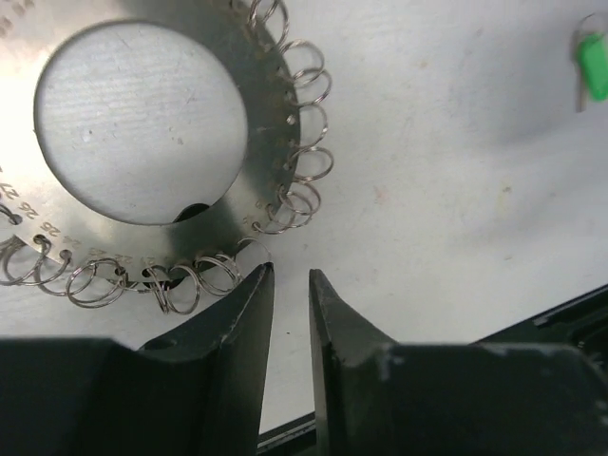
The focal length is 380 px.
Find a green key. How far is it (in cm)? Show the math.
Position in the image: (592, 51)
Endpoints: (587, 35), (601, 100)
Size in pixels = √((601 - 587)² + (100 - 35)²) = 66 px
Real size ≈ 4.6 cm
Depth = focal length × real size / size in pixels = 380 × 4.6 / 66 = 26.5 cm
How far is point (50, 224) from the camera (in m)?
0.160
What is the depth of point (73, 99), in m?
0.154
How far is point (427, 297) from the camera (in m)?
0.246
